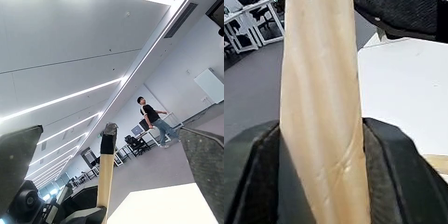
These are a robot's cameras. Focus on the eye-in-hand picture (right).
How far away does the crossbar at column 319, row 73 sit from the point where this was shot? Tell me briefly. Around 10.2 cm.
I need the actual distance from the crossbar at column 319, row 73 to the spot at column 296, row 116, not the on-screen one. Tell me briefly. approx 1.9 cm
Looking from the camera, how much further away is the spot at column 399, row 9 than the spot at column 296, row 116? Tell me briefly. 7.8 cm, approximately.
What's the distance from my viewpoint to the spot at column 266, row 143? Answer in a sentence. It's roughly 8.0 cm from the lens.
